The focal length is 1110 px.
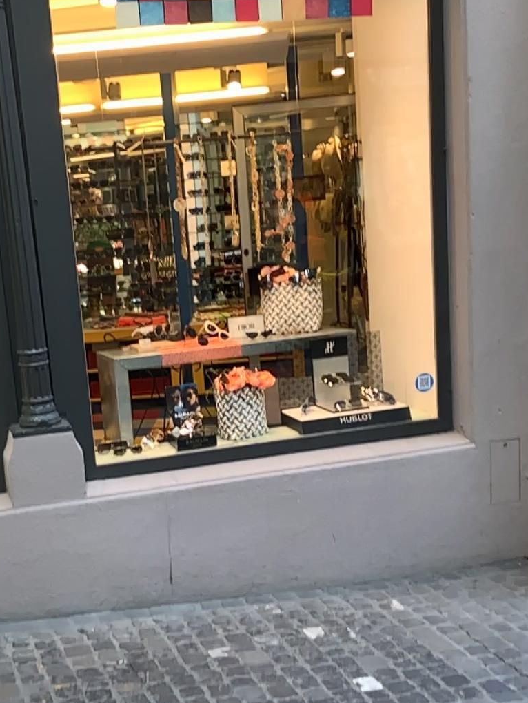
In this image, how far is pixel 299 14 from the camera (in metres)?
4.74

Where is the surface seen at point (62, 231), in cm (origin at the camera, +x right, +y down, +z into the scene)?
(-82, -49, 446)

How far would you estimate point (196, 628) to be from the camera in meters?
4.35

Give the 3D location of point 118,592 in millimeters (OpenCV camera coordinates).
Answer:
(-604, 1007, 4537)

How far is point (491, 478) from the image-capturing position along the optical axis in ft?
16.4

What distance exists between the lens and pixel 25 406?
4.47m

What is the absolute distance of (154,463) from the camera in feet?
15.4

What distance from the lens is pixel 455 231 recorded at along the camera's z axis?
193 inches

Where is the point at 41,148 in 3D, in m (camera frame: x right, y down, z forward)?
(-0.87, -0.80, 4.34)

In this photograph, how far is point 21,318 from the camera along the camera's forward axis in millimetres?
4407

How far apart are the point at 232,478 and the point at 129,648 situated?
867mm

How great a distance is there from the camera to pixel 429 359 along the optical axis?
5053 millimetres

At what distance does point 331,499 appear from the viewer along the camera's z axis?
4775 millimetres
